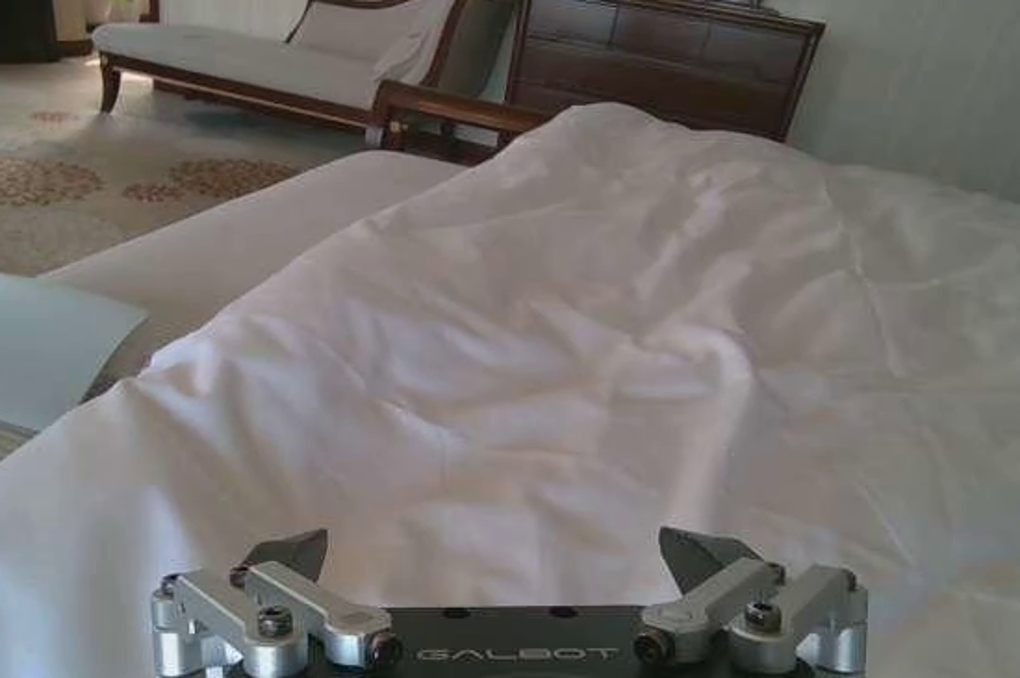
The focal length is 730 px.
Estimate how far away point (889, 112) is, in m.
3.085
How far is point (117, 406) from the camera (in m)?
0.334
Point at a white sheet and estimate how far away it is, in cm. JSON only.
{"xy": [640, 325], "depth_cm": 59.0}
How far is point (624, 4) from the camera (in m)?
2.812
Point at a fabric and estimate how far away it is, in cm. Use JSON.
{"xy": [186, 47], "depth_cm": 317.0}
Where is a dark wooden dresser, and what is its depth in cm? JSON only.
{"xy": [698, 62], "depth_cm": 279.7}
